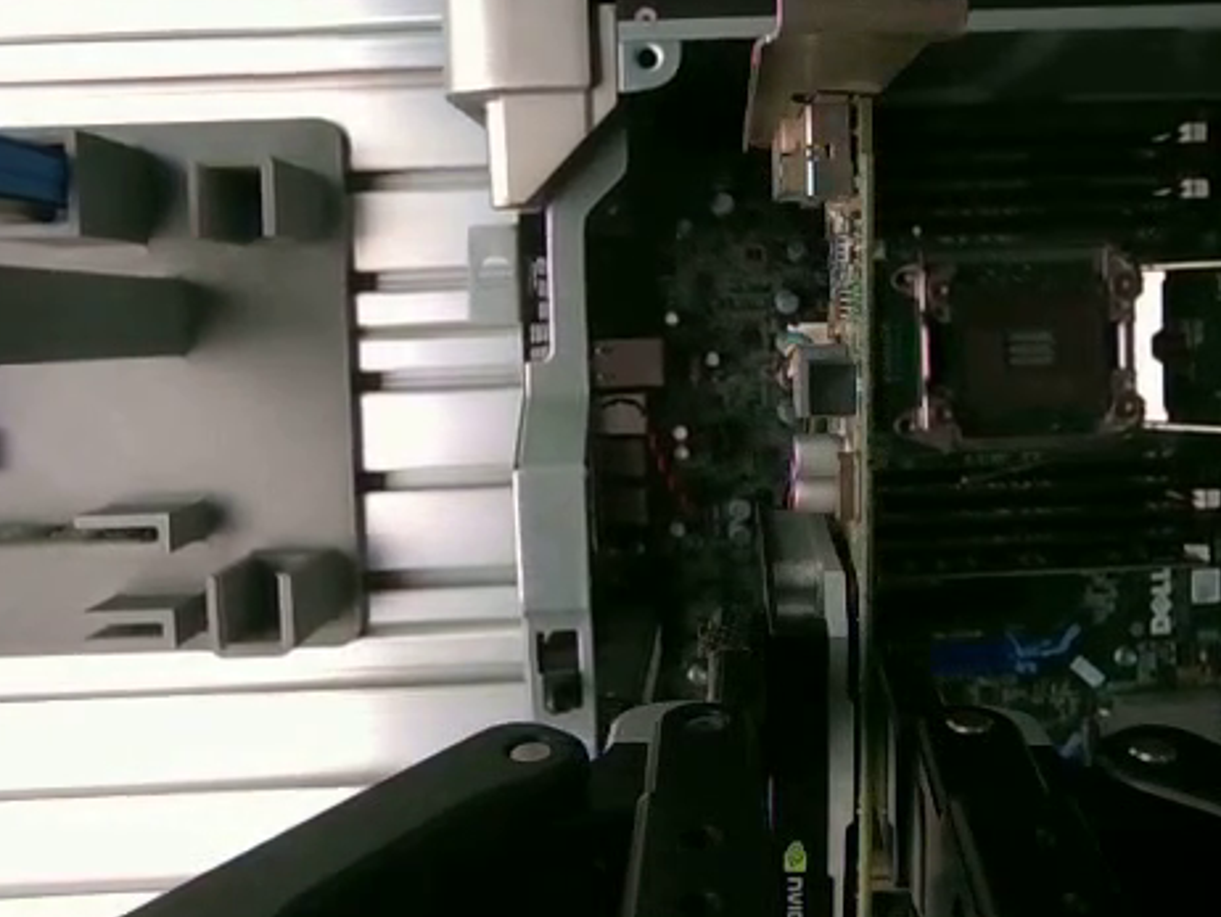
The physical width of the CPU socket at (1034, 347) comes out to 3.2 in.
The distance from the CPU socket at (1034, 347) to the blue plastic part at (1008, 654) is 4.6 in.
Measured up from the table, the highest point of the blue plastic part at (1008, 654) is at 1.1 in.
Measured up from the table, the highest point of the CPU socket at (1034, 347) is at 0.9 in.
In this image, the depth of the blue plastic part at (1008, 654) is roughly 15.6 in.
